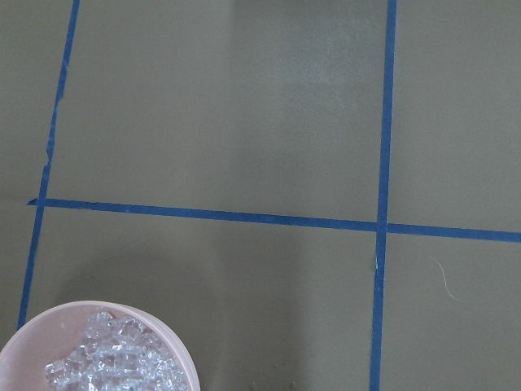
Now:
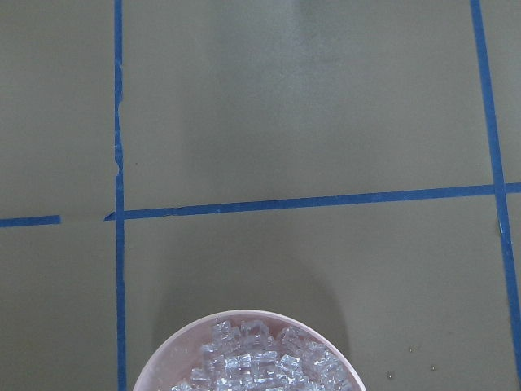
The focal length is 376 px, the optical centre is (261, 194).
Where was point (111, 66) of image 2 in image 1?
[59, 66]
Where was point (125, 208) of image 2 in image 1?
[47, 196]
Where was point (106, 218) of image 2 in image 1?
[29, 203]
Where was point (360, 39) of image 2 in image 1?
[279, 71]
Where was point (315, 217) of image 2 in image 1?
[211, 229]
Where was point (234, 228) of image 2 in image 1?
[138, 228]
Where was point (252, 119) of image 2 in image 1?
[172, 131]
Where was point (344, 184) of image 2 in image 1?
[243, 202]
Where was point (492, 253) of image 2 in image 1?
[364, 287]
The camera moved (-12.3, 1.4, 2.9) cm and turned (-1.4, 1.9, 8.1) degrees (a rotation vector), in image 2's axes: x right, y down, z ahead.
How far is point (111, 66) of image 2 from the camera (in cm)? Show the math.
Match in image 1: (59, 66)
Lens distortion: small
Corrected for the turn = (59, 66) rotated by (1.4, -1.9, -8.1) degrees = (24, 85)
Shift in x = 24 - 111 = -87 px
Pixels from centre = 24 - 261 = -237 px
Depth = (focal length * move right - pixels from centre * move ahead) / shift = (376 * (-12.3) - (-237) * 2.9) / (-87) = (-4624.8 - (-687.3)) / (-87) = -3937.5 / (-87) = 45.3 cm
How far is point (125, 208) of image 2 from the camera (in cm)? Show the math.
Match in image 1: (47, 196)
Lens distortion: small
Corrected for the turn = (47, 196) rotated by (1.4, -1.9, -8.1) degrees = (32, 218)
Shift in x = 32 - 125 = -93 px
Pixels from centre = 32 - 261 = -229 px
Depth = (focal length * move right - pixels from centre * move ahead) / shift = (376 * (-12.3) - (-229) * 2.9) / (-93) = (-4624.8 - (-664.1)) / (-93) = -3960.7 / (-93) = 42.6 cm
